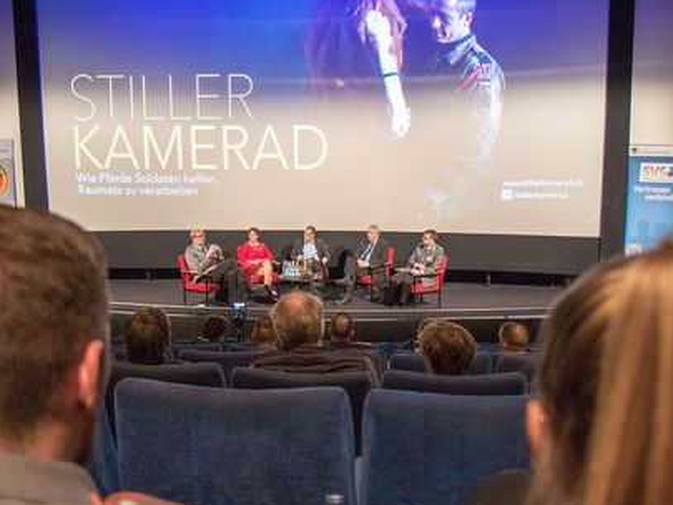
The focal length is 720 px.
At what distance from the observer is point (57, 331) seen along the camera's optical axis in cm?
105

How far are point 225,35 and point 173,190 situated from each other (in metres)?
2.41

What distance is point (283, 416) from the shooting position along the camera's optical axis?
7.25 ft

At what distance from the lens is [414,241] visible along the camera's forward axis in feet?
35.2

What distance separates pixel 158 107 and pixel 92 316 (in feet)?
33.3

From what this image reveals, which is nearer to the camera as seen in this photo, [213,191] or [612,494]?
[612,494]

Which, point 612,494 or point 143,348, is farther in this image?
point 143,348

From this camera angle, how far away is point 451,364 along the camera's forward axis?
3.46 m

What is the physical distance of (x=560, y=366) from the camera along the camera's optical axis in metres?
0.90

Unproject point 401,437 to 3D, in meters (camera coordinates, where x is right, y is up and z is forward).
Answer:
(0.20, -0.58, 2.25)

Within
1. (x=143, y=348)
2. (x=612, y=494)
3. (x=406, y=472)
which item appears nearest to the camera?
(x=612, y=494)

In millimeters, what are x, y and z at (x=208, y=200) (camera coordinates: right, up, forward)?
(-1938, 793, 10947)

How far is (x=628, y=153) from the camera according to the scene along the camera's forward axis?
10014 mm

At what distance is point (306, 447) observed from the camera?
222 cm

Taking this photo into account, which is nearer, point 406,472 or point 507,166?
point 406,472

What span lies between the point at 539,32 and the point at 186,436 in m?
9.34

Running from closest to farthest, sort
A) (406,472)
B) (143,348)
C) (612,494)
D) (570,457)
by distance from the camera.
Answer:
(612,494)
(570,457)
(406,472)
(143,348)

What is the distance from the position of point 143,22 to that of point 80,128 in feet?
5.99

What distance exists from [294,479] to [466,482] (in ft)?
1.74

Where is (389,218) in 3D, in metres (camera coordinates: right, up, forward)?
(0.80, 0.51, 10.86)

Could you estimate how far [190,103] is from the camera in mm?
10700

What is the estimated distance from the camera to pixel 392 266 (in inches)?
390

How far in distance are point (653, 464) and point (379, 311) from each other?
26.7 ft
